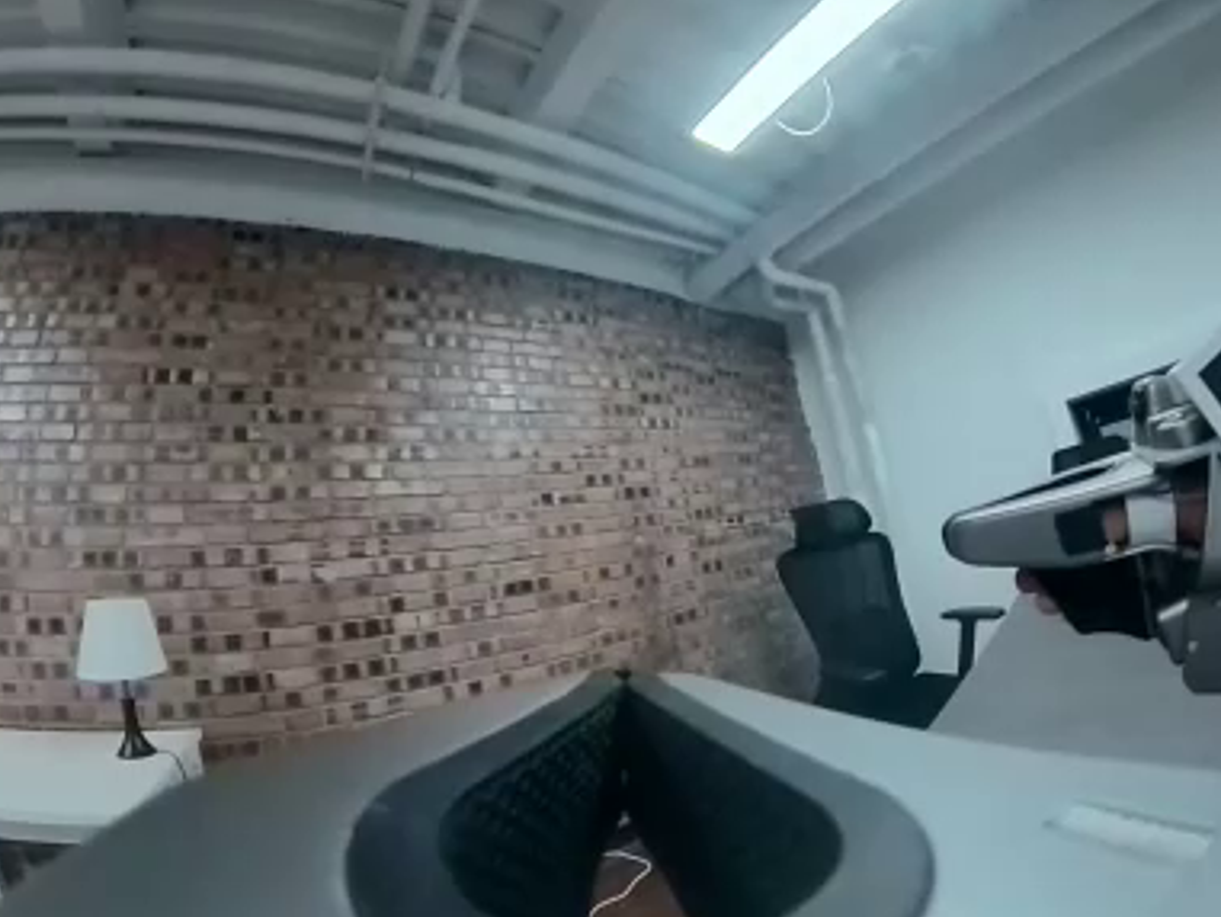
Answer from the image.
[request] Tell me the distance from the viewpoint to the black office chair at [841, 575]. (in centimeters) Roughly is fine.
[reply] Approx. 167 cm.
